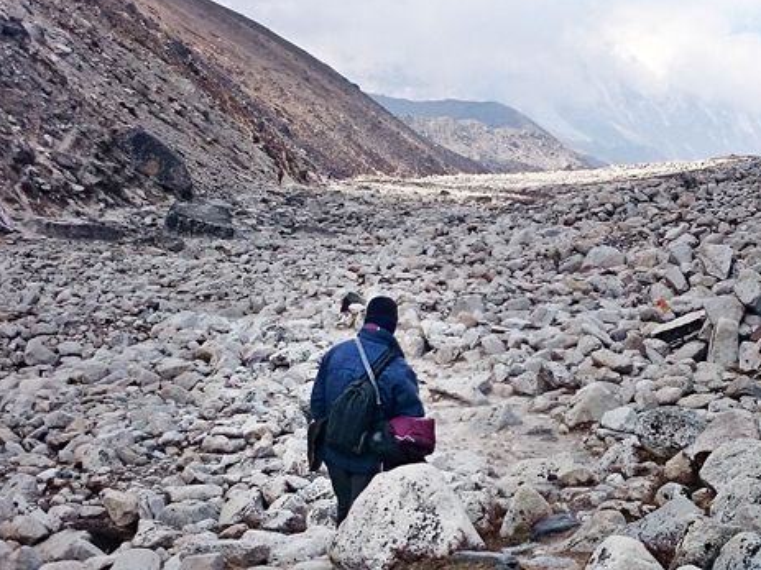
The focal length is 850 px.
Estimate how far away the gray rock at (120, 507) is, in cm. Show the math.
Opposite edges: (119, 490), (119, 526)
Real size ~ 29.3 cm
Size in the image = 526 - 490 = 36 px
Distance from the camera = focal length * real size / size in the image = 850 * 29.3 / 36 = 691.8 cm
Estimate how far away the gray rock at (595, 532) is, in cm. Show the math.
Opposite edges: (564, 552), (619, 511)
Real size ~ 42.4 cm
Size in the image = sqrt((619 - 564)**2 + (552 - 511)**2) = 69 px
Distance from the camera = focal length * real size / size in the image = 850 * 42.4 / 69 = 522.3 cm
